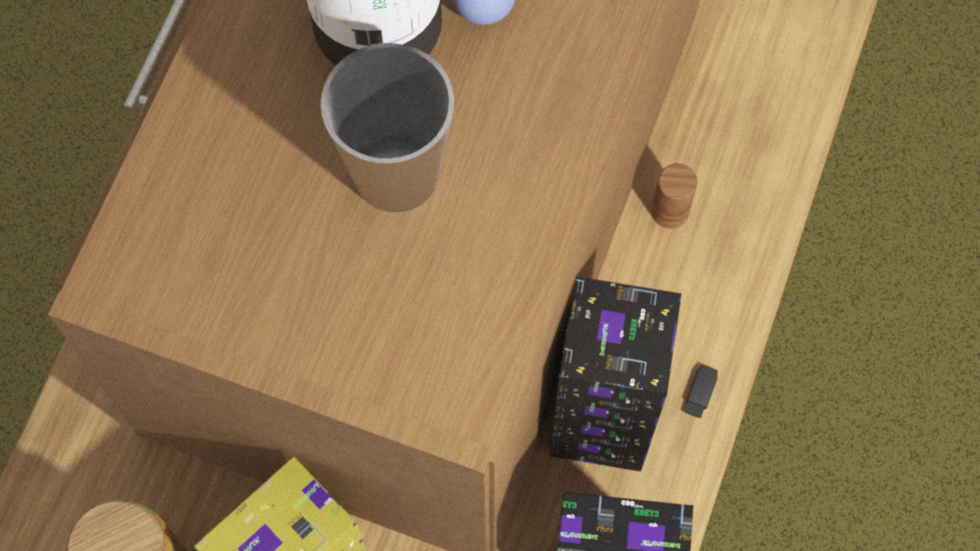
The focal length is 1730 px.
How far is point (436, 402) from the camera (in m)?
1.08
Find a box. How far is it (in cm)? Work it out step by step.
Position in the image: (614, 373)
Edges: (561, 366), (668, 383)
Apparent span = sqrt((668 - 561)^2 + (383 - 366)^2) = 108 px
Physical span ≈ 7.3 cm
Depth = focal length * physical span / apparent span = 1730 * 7.3 / 108 = 116.9 cm
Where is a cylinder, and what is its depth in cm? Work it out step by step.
Position in the image: (674, 196)
Edges: (656, 191), (692, 200)
Apparent span = sqrt((692 - 656)^2 + (200 - 191)^2) = 37 px
Physical span ≈ 3.0 cm
Depth = focal length * physical span / apparent span = 1730 * 3.0 / 37 = 140.3 cm
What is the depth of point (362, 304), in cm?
110.4
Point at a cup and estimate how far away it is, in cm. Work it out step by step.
Position in the image: (390, 122)
Edges: (338, 152), (453, 95)
Apparent span = sqrt((453 - 338)^2 + (152 - 95)^2) = 128 px
Physical span ≈ 7.8 cm
Depth = focal length * physical span / apparent span = 1730 * 7.8 / 128 = 105.4 cm
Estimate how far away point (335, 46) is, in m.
1.13
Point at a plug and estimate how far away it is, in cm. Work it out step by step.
Position in the image: (701, 390)
Edges: (692, 415), (709, 367)
Apparent span = sqrt((709 - 692)^2 + (415 - 367)^2) = 51 px
Physical span ≈ 4.1 cm
Depth = focal length * physical span / apparent span = 1730 * 4.1 / 51 = 139.1 cm
